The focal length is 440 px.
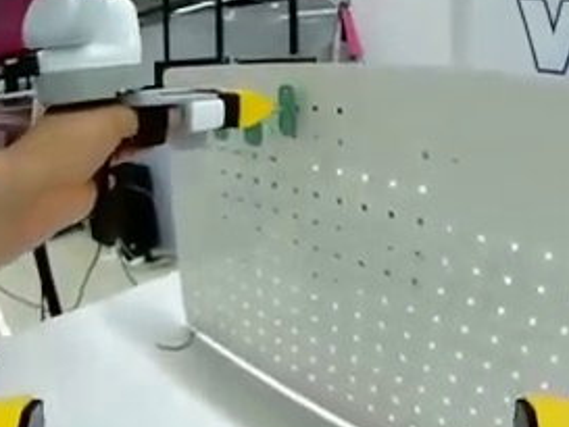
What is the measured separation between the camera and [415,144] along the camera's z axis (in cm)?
30.8

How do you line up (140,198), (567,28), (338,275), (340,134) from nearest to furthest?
(340,134) < (338,275) < (567,28) < (140,198)

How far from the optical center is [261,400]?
48.8 centimetres

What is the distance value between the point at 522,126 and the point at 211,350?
48.3cm

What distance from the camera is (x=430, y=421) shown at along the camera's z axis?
1.177 feet

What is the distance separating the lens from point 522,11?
83.67 inches

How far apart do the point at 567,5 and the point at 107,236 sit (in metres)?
3.205

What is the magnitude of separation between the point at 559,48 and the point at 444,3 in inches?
28.72

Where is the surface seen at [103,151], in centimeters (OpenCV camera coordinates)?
(-11.0, -3.8, 25.1)

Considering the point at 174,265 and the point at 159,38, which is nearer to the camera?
the point at 174,265

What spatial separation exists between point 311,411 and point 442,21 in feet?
7.853

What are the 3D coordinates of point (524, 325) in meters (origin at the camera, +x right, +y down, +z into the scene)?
(0.174, 0.082, 0.279)

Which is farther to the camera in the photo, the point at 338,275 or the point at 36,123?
the point at 338,275

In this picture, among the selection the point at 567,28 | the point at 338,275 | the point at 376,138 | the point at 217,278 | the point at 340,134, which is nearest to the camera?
the point at 376,138

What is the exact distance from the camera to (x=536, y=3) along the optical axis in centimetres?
205.1

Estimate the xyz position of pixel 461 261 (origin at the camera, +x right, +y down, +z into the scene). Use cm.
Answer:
(13.0, 3.6, 30.6)

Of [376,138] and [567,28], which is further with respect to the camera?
[567,28]

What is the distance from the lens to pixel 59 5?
209 mm

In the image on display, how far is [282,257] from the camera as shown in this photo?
1.447 ft

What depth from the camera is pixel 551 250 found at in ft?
0.834

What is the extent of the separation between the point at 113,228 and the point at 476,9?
267.9cm

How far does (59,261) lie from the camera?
104.27 inches

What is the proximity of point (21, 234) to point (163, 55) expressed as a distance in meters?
5.440
